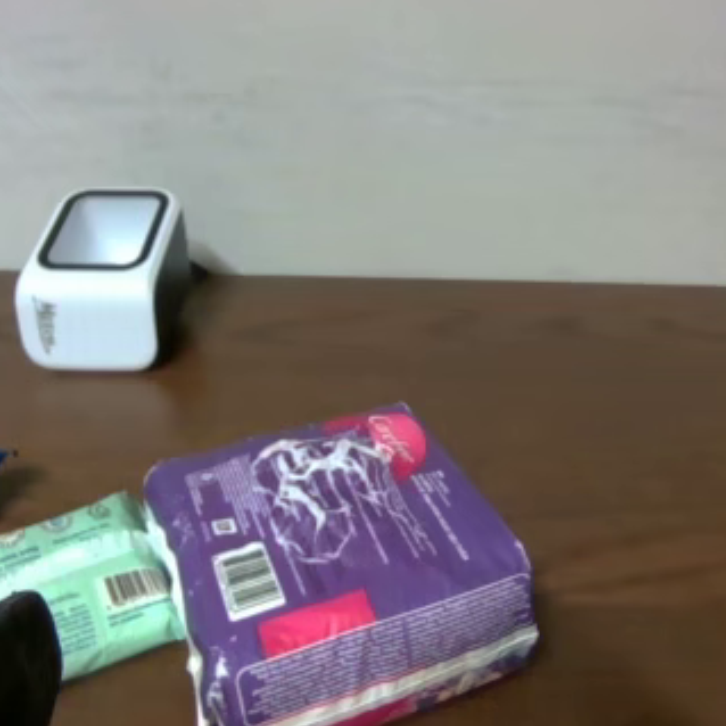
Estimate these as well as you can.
(1) In a Ken Burns effect going from the packet at (x=78, y=556) to the purple pack, does the view drift left or right?
[A] right [B] left
Solution: A
(2) Should a person facing the camera turn left to look at the packet at (x=78, y=556)?
[A] no [B] yes
Solution: A
